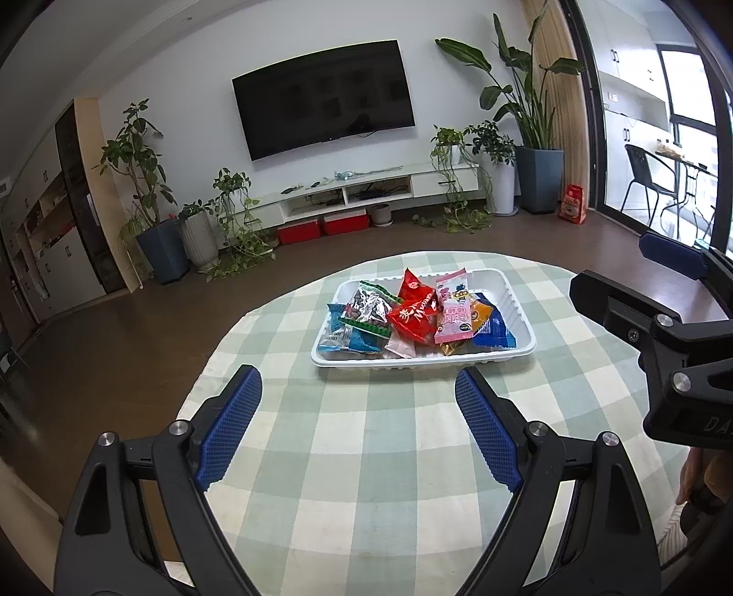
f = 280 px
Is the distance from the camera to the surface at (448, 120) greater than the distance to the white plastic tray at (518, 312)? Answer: yes
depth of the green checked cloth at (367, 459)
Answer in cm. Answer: 29
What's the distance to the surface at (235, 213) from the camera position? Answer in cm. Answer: 214
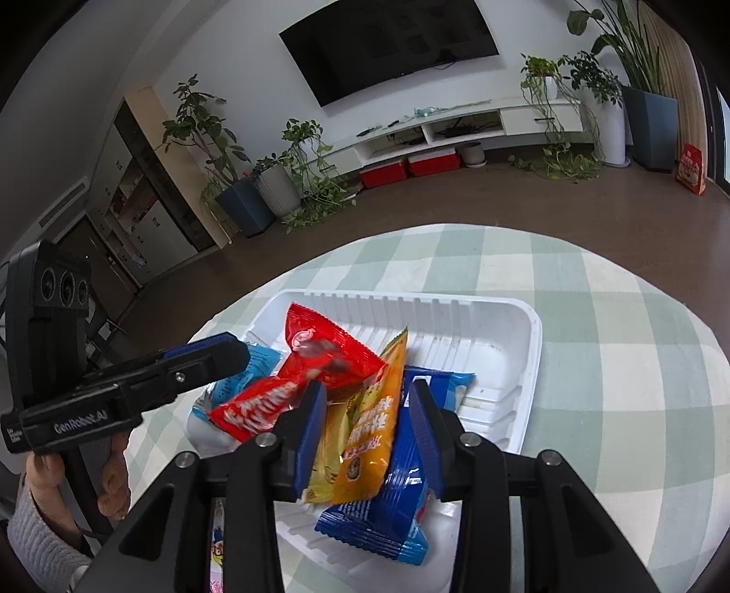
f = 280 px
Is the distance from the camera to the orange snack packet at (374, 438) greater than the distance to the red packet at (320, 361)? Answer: no
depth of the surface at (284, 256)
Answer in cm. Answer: 181
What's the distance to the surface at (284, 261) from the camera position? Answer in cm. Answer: 176
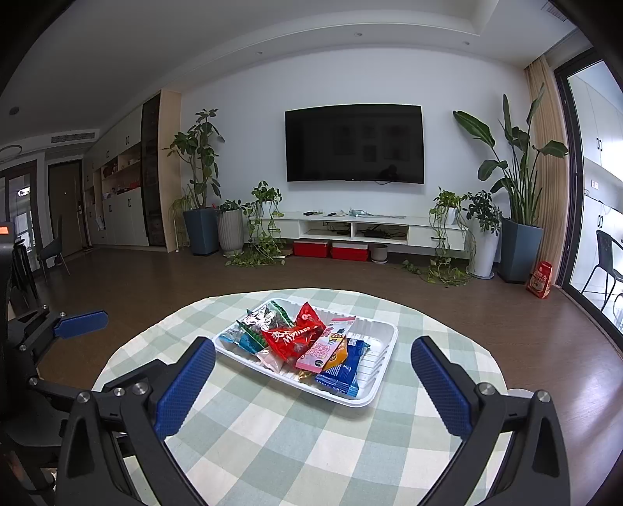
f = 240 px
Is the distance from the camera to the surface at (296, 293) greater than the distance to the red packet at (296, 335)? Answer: yes
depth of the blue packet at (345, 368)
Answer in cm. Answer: 29
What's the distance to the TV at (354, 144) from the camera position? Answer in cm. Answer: 200
